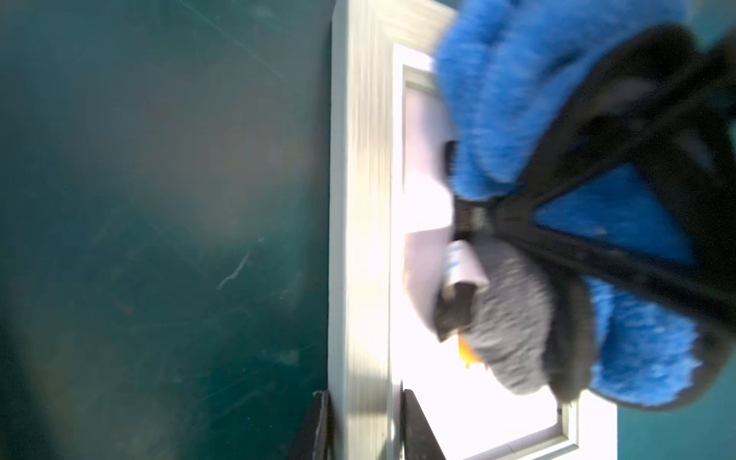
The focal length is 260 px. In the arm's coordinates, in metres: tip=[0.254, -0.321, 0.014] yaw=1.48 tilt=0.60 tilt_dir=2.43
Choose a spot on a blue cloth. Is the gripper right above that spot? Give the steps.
Blue cloth: pixel (517, 99)
Where the gripper would land: (365, 384)
Gap right in the picture ≈ 0.032 m
Gap up in the picture ≈ 0.088 m
Picture right, in the arm's axes = (cos(yaw), sin(yaw)) = (cos(1.48), sin(1.48)) = (0.091, 0.996)
Picture up, in the arm's axes = (-sin(yaw), cos(yaw)) = (-0.996, 0.091)
Move = gap right · picture right + gap up · picture up = 0.032 · (0.091, 0.996) + 0.088 · (-0.996, 0.091) = (-0.085, 0.040) m
Target = tip + move = (0.254, -0.321) + (-0.085, 0.040) = (0.169, -0.281) m
Distance to move = √((-0.085)² + 0.040²) = 0.094 m
Lined up (within 0.02 m)? 0.094 ≥ 0.02, so no
